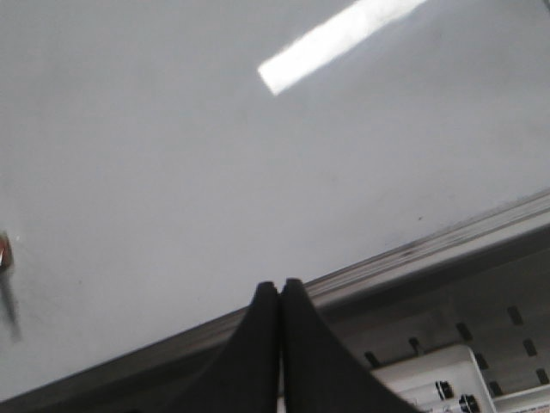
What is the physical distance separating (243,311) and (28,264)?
21.5 centimetres

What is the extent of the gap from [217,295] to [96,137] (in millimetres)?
175

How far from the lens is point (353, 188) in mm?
272

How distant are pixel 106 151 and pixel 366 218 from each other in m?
0.23

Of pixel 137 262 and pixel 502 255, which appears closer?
pixel 502 255

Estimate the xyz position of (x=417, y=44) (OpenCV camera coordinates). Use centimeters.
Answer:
(8.6, -9.5, 26.4)

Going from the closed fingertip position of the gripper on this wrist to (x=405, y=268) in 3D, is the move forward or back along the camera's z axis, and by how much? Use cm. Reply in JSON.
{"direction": "forward", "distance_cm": 14.0}

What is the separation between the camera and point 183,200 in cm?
32.2

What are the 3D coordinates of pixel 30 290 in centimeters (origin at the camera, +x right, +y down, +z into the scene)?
(-21.9, 8.2, 37.5)

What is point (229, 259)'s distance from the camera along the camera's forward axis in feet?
0.99

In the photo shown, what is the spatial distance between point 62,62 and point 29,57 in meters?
0.05

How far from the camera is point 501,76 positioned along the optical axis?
24.3 cm

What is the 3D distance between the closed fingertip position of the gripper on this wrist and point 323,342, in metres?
0.04

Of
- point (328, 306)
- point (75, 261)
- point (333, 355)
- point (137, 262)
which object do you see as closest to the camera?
point (333, 355)

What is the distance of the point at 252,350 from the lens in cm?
7.8

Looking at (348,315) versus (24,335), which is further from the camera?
(24,335)

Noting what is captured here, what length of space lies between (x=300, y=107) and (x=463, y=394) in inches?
9.92

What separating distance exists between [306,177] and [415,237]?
0.262 ft

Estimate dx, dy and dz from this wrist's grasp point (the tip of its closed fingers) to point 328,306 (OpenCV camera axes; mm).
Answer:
(32, 39, 156)

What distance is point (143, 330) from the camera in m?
0.33

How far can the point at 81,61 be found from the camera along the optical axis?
0.38 meters

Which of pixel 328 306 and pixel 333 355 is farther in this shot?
pixel 328 306

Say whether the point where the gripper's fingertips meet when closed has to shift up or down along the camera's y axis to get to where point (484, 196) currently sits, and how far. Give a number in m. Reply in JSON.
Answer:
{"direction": "up", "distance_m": 0.032}

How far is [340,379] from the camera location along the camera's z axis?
0.07 m

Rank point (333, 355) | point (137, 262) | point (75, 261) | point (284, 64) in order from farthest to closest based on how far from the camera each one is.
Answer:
point (75, 261) > point (137, 262) > point (284, 64) > point (333, 355)

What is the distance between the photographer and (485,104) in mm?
246

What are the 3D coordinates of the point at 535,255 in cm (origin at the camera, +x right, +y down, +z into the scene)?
(14.9, 3.3, 24.6)
